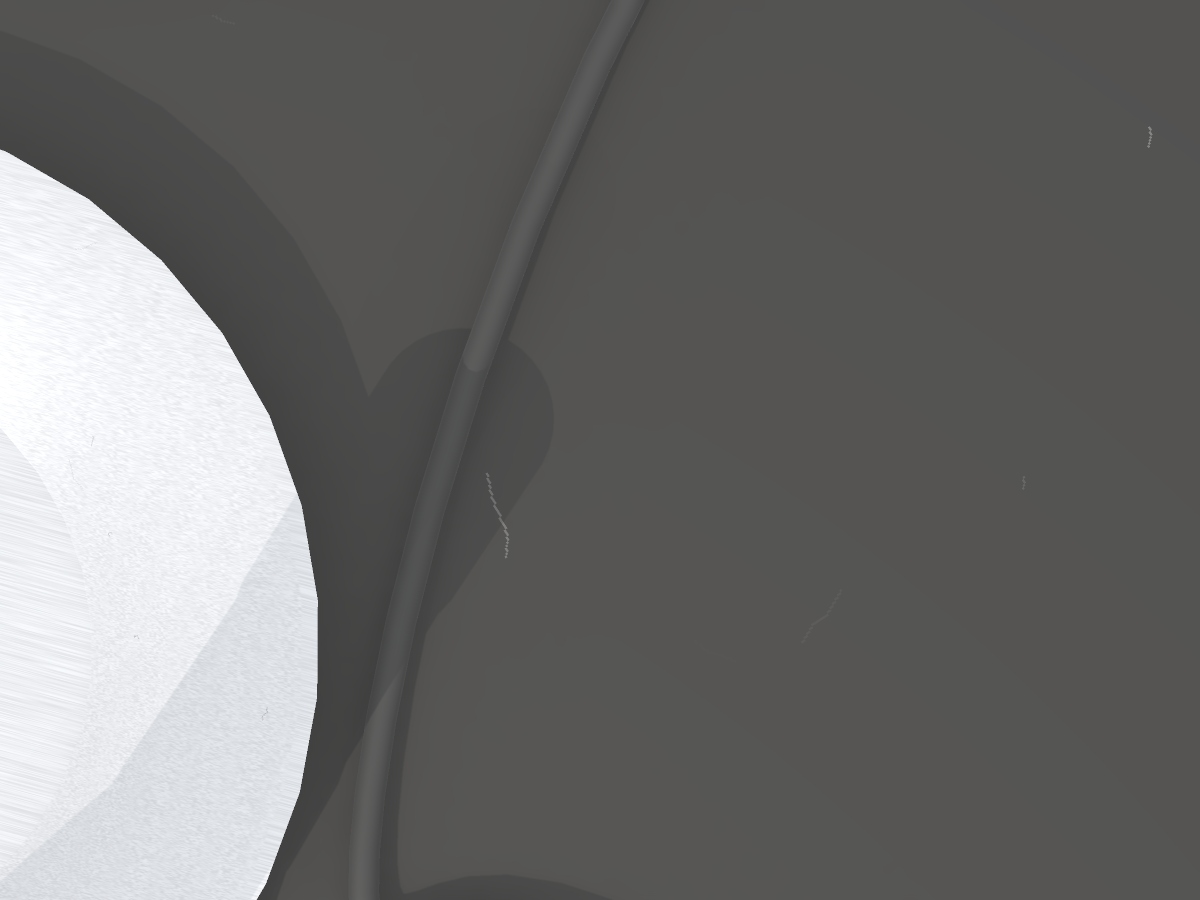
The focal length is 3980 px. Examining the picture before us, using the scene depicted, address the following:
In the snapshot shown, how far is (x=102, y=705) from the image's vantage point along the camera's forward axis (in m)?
0.815

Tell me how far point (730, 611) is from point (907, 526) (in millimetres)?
41

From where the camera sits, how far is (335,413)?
0.825 m

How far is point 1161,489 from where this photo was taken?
0.824 metres

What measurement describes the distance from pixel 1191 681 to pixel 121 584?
0.221 meters

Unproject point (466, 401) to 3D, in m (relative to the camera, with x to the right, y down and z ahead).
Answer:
(-0.027, -0.010, 0.819)

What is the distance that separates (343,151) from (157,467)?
0.077m

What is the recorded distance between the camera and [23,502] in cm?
82.0

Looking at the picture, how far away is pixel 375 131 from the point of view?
0.830 m

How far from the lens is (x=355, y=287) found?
82.7 centimetres

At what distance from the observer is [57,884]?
80.9 cm

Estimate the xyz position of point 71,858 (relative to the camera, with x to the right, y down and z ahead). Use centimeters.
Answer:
(-10.8, 8.3, 81.0)

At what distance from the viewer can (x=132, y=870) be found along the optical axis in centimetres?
80.6

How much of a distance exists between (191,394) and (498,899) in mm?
121

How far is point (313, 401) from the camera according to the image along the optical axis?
2.708ft

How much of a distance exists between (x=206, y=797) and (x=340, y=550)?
0.059 m

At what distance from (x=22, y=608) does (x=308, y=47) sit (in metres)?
0.131

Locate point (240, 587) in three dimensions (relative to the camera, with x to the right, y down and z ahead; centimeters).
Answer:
(-7.3, 2.8, 80.8)
